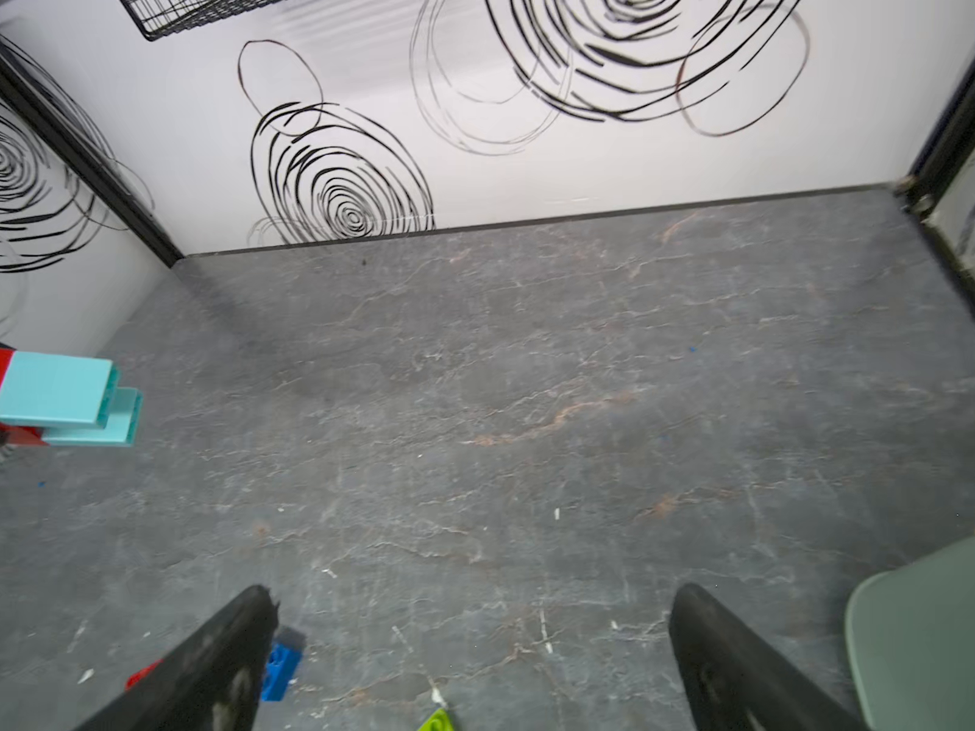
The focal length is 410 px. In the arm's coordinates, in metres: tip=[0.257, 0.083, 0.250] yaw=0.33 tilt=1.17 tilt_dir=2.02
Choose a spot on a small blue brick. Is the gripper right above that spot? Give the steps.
Small blue brick: at (57, 389)
Spot straight below the gripper: (573, 683)
Gap right in the picture ~ -0.213 m
Gap up in the picture ~ 0.096 m
Picture right, in the arm's axes = (cos(yaw), sin(yaw)) = (cos(0.33), sin(0.33)) = (0.946, 0.324)
Picture up, in the arm's axes = (-sin(yaw), cos(yaw)) = (-0.324, 0.946)
Move = gap right * picture right + gap up * picture up = -0.213 * (0.946, 0.324) + 0.096 * (-0.324, 0.946) = (-0.233, 0.022) m
Goal = tip + move = (0.257, 0.083) + (-0.233, 0.022) = (0.024, 0.105) m
Length of the move = sqrt((-0.233)**2 + 0.022**2) = 0.234 m
Lined up (within 0.02 m)? 0.234 >= 0.02, so no
